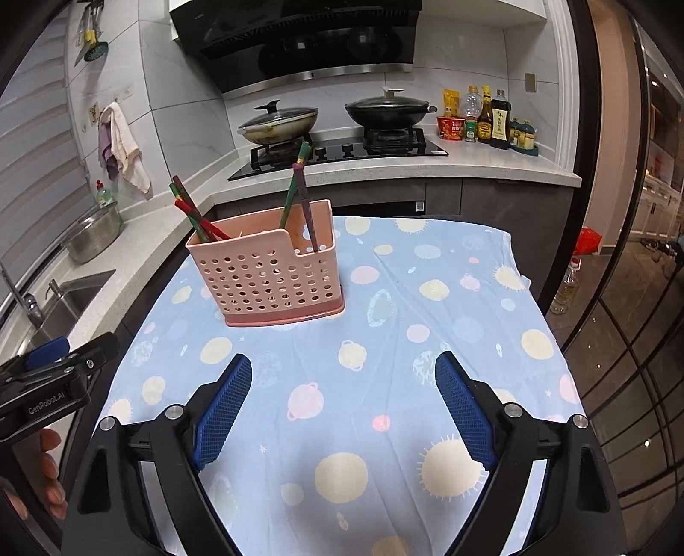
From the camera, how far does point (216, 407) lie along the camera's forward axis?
0.071 meters

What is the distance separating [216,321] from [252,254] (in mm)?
161

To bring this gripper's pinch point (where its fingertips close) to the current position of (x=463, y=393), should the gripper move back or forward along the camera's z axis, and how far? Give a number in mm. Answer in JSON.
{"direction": "back", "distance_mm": 53}

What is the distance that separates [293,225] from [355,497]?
326 mm

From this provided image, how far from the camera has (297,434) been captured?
0.805 feet

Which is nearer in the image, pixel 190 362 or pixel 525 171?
pixel 190 362

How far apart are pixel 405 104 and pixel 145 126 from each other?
877 mm

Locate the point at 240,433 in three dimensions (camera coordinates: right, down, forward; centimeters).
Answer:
(-11.5, 16.2, 24.8)

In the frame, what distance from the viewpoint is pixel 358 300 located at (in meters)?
0.386

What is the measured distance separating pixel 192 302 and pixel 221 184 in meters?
0.566

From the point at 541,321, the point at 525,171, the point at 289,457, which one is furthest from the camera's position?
the point at 525,171

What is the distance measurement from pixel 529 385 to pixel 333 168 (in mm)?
718

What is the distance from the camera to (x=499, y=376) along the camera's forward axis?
262mm

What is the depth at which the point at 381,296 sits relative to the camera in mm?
388

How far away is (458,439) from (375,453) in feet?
0.280

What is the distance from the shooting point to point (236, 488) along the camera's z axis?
0.197 metres

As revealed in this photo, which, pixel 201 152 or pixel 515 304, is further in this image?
pixel 201 152

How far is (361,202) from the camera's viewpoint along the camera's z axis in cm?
77.9

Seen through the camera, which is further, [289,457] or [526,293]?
[526,293]

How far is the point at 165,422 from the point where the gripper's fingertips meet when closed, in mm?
90

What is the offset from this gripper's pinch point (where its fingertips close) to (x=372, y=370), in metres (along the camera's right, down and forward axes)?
(0.032, 0.060, 0.167)

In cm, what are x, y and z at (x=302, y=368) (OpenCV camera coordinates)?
(-5.0, 9.8, 30.9)

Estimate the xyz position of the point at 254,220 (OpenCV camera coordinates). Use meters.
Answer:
(-0.119, -0.090, 0.331)

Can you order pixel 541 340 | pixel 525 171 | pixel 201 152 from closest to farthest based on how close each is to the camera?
pixel 541 340, pixel 525 171, pixel 201 152

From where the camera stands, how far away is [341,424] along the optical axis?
9.85 inches

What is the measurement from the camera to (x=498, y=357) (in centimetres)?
28.1

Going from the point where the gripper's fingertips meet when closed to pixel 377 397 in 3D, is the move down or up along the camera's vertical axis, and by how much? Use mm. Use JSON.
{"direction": "down", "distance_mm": 83}
